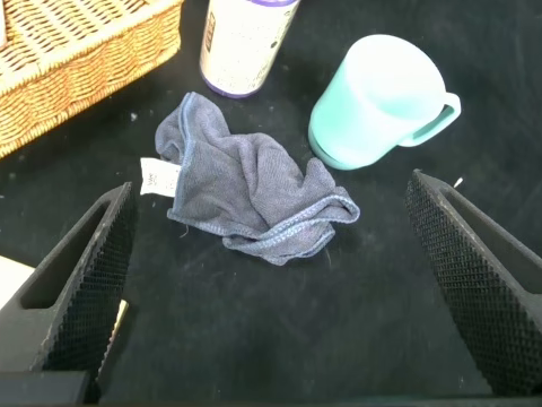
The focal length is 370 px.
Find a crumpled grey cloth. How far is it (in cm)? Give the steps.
Position in the image: (250, 193)
Edges: (221, 239), (276, 140)
Span in the image = √((276 - 221)² + (239 - 140)²) = 113 px
Physical span ≈ 8.5 cm
Distance = focal length × physical span / span in the image = 370 × 8.5 / 113 = 27.8 cm
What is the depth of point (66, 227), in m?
0.265
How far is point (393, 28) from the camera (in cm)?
41.5
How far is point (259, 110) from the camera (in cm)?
33.5
